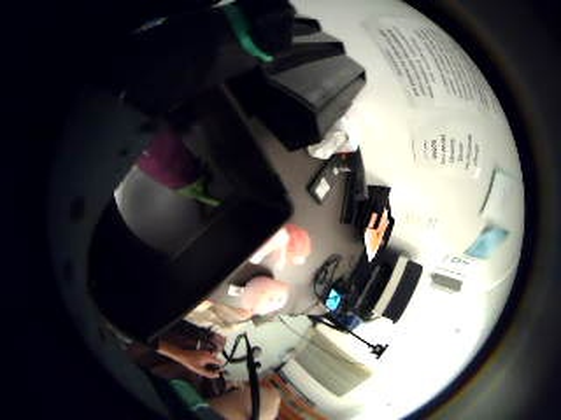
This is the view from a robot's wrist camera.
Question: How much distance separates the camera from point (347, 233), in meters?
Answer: 0.589 meters

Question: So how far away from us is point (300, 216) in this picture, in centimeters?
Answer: 43.4 centimeters

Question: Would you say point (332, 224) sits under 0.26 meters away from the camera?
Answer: no

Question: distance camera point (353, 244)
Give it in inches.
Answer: 24.6 inches

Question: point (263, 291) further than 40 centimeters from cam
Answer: no

